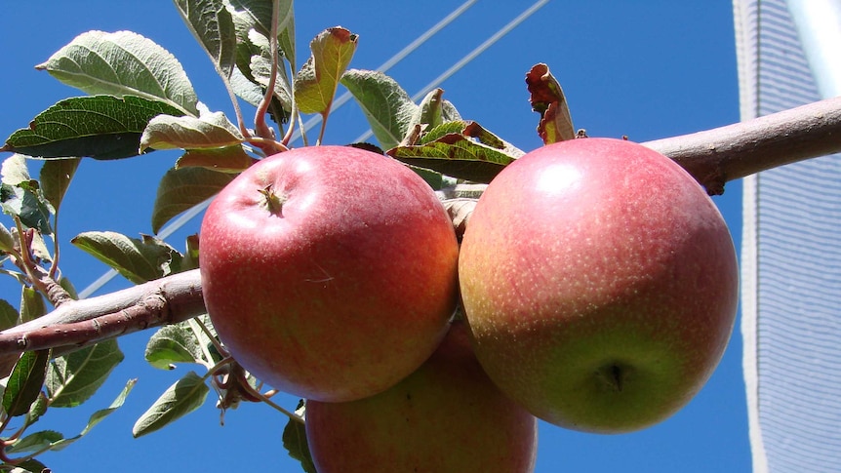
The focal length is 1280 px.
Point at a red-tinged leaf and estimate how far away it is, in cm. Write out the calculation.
Pixel: (324, 69)
Opposite edges: (303, 112), (342, 28)
Span in pixels = √((342 − 303)² + (112 − 28)²) = 93 px
True span ≈ 3.0 cm
Distance from the camera = focal length × true span / span in pixels = 1280 × 3.0 / 93 = 41.3 cm
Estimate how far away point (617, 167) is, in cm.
35.1
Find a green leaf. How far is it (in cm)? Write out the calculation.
Pixel: (123, 68)
Opposite edges: (53, 55), (191, 86)
Span in pixels = √((191 − 53)² + (86 − 55)²) = 141 px
True span ≈ 4.8 cm
Distance from the camera = focal length × true span / span in pixels = 1280 × 4.8 / 141 = 43.6 cm
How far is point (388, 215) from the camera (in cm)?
35.2
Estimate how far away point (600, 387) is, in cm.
34.6
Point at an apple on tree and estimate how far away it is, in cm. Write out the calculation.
Pixel: (599, 285)
Opposite edges: (561, 144), (637, 428)
Span in pixels = √((637 − 561)² + (428 − 144)²) = 294 px
True span ≈ 7.8 cm
Distance from the camera = focal length × true span / span in pixels = 1280 × 7.8 / 294 = 34.0 cm
